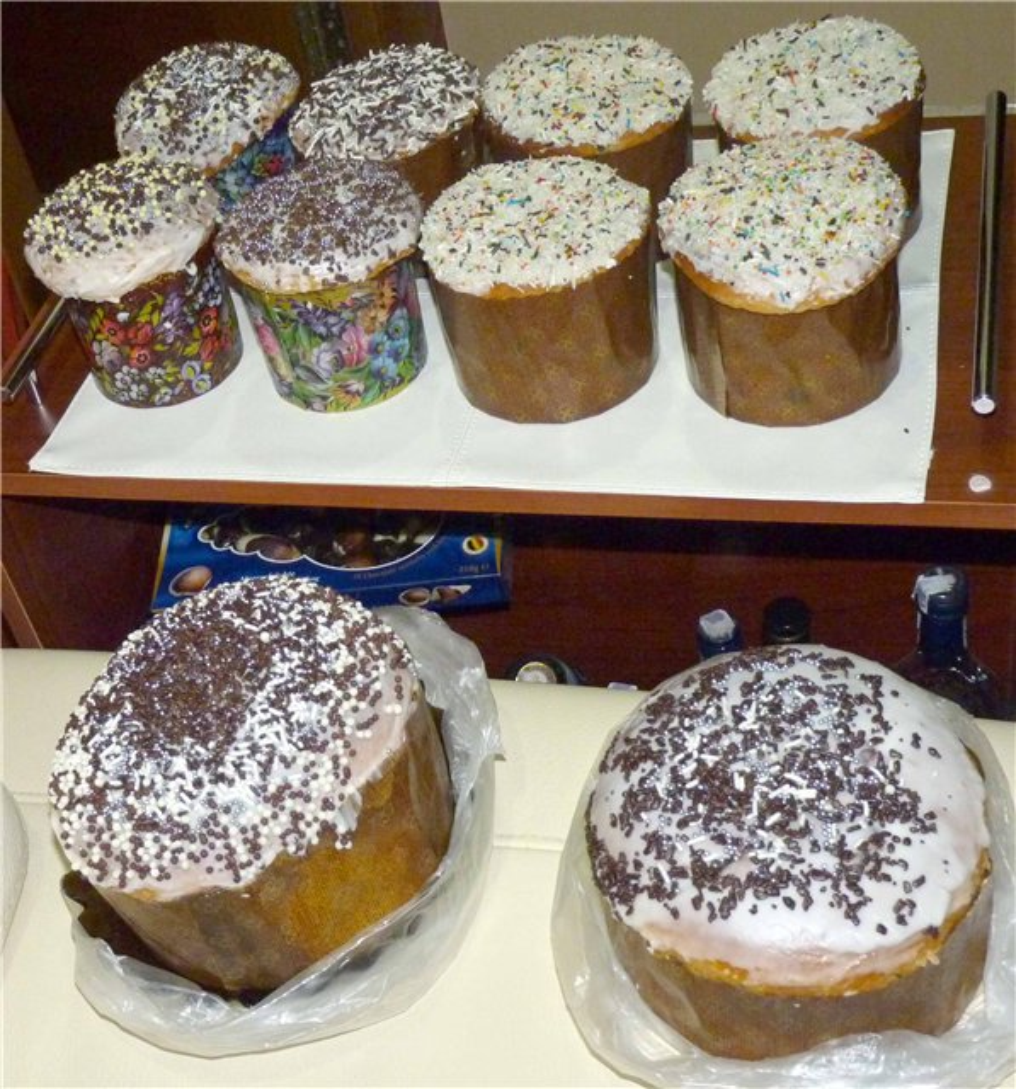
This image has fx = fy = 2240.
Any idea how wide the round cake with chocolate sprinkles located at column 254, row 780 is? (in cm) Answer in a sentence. Width-wise, the round cake with chocolate sprinkles located at column 254, row 780 comes in at 18.4 centimetres.
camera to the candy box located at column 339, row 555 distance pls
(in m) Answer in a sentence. The candy box located at column 339, row 555 appears at a camera distance of 1.453 metres.
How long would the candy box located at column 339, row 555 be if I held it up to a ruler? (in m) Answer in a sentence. The length of the candy box located at column 339, row 555 is about 0.226 metres.
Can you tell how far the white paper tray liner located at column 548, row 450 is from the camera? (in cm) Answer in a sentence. Seen from the camera, the white paper tray liner located at column 548, row 450 lies at a depth of 115.7 centimetres.
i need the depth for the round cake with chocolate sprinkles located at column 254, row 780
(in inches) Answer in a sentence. In camera coordinates, the round cake with chocolate sprinkles located at column 254, row 780 has a depth of 41.0 inches.
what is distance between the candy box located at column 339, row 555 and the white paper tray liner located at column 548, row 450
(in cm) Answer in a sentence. The 3D distance between the candy box located at column 339, row 555 and the white paper tray liner located at column 548, row 450 comes to 32.8 centimetres.
